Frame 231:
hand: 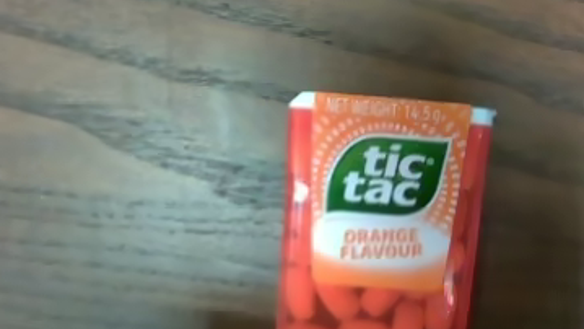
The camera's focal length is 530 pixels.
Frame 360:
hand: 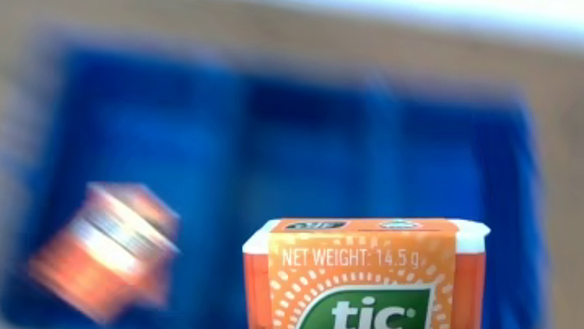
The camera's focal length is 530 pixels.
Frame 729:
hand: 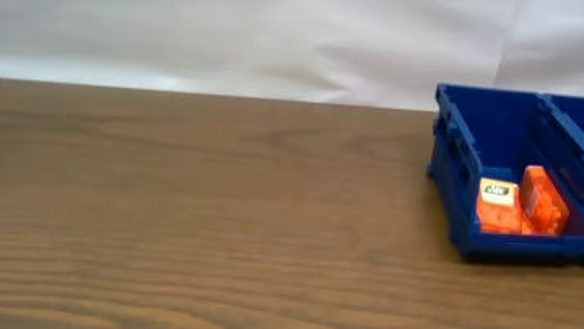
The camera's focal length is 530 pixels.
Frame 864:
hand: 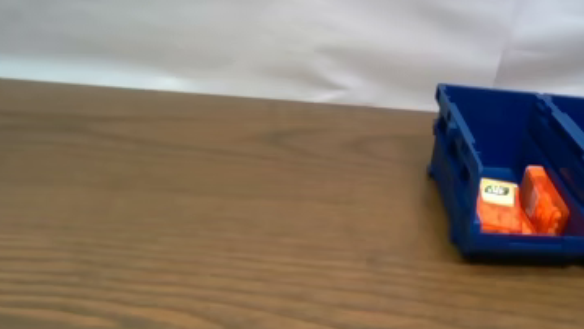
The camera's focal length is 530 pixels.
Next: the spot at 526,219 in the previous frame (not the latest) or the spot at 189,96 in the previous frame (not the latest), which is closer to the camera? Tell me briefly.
That's the spot at 526,219 in the previous frame (not the latest).
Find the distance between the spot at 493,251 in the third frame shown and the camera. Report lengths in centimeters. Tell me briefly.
That's 36.2 cm.
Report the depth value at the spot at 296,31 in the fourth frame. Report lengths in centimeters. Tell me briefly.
Maybe 56.8 cm.
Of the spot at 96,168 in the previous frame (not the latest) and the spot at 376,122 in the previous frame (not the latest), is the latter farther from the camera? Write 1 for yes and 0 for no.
1
